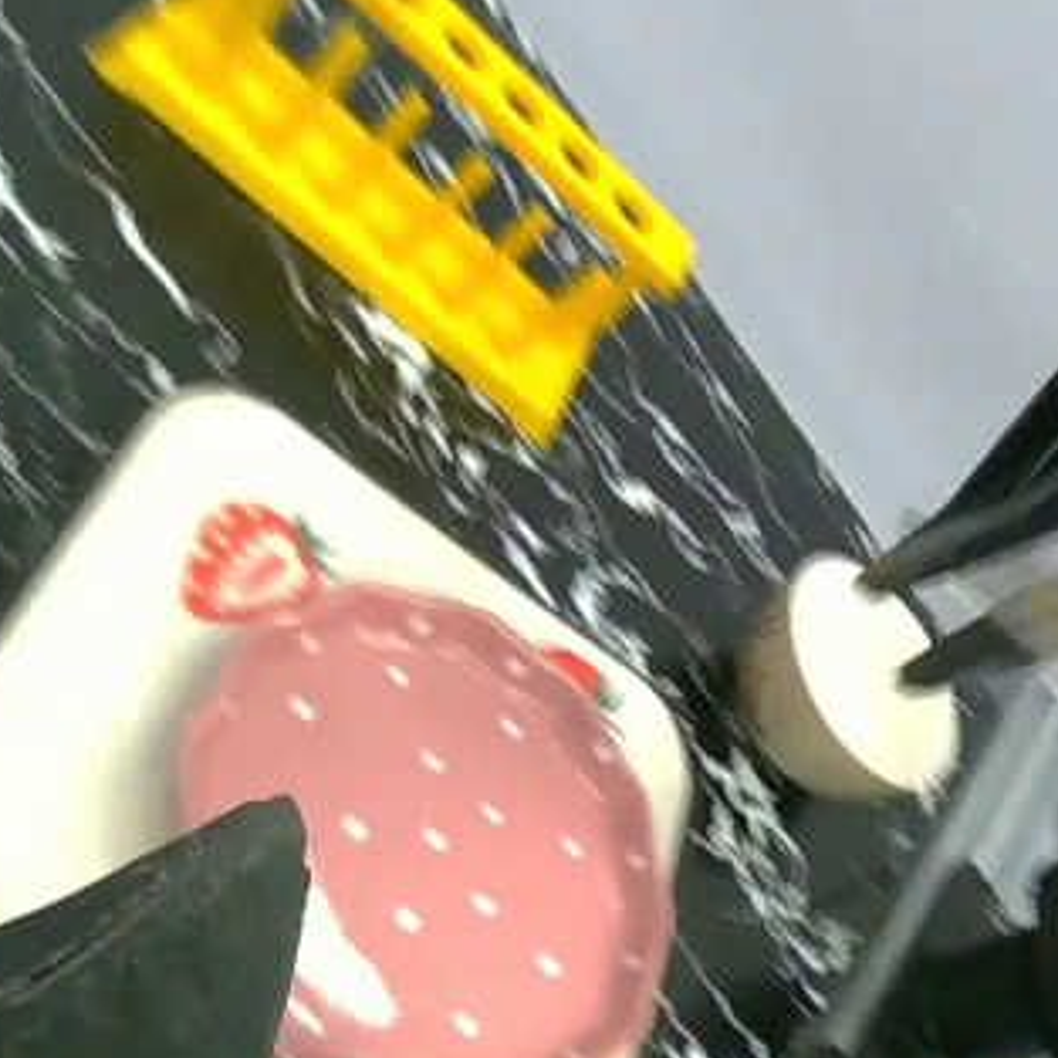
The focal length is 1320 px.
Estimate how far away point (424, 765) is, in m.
0.475
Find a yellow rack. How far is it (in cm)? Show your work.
Position in the image: (201, 59)
Edges: (314, 251), (493, 39)
Apparent span = √((493 − 314)² + (251 − 39)²) = 277 px
Real span ≈ 11.8 cm
Distance = focal length × real span / apparent span = 1320 × 11.8 / 277 = 56.2 cm
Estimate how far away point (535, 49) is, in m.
0.781
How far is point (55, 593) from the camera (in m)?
0.402
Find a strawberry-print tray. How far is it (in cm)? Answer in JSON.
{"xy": [228, 522], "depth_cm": 47.0}
